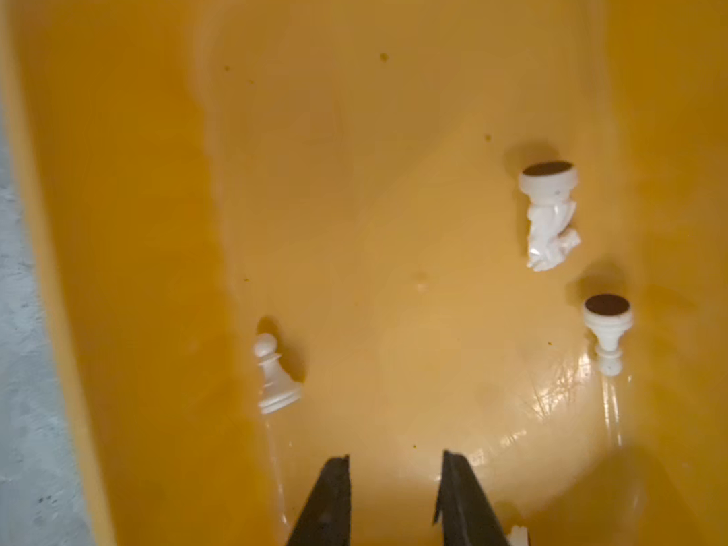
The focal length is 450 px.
For someone being photographed and looking back at this camera, is the yellow tub at pixel x=107, y=153 on their left or right?
Right
Suppose the picture is rotated 360 degrees. Which side of the gripper would the pawn then be on, left or right?
Right
After giving the photo a quarter turn to the right, is the gripper above or below the pawn?
Above
After turning this image 90 degrees to the right, is the knight in the top or bottom half?
Bottom
